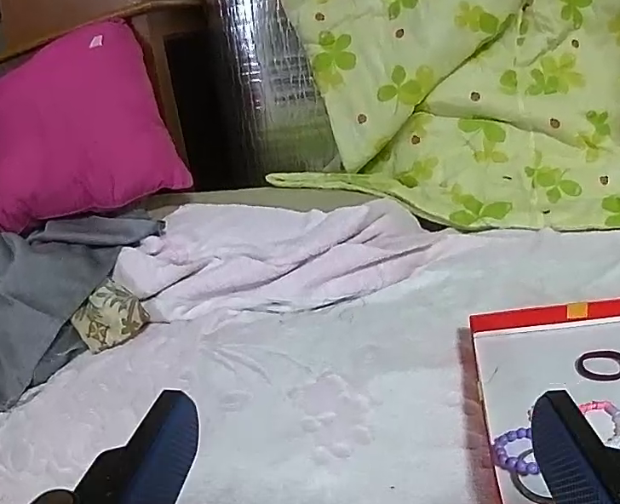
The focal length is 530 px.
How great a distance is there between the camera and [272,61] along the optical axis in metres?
1.125

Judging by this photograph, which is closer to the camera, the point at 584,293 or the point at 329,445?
the point at 329,445

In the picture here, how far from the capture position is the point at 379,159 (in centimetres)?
108.4

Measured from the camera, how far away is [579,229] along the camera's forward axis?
29.93 inches

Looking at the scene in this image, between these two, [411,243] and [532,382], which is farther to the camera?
[411,243]

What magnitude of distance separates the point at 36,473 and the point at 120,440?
110mm

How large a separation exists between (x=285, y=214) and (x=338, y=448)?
0.427 meters

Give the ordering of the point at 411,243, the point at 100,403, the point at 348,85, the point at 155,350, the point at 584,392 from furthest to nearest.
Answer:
1. the point at 348,85
2. the point at 411,243
3. the point at 155,350
4. the point at 100,403
5. the point at 584,392

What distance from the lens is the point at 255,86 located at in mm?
1158

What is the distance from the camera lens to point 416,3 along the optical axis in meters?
0.921

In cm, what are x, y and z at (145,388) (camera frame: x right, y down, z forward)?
(-20.1, 16.3, 59.6)

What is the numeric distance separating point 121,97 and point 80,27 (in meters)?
0.217

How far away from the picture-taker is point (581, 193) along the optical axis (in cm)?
84.2

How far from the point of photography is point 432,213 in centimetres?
85.3

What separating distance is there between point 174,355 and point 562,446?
1.994ft

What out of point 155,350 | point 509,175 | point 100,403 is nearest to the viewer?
point 100,403

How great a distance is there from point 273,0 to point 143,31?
307 millimetres

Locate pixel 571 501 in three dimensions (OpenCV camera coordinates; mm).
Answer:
(51, 50, 85)

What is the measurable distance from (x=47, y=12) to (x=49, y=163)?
1.293 feet

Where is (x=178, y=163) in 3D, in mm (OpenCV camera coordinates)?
(-233, -155, 893)

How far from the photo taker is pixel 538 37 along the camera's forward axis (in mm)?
926

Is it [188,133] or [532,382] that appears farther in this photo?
[188,133]

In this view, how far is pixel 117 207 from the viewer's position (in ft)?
2.837
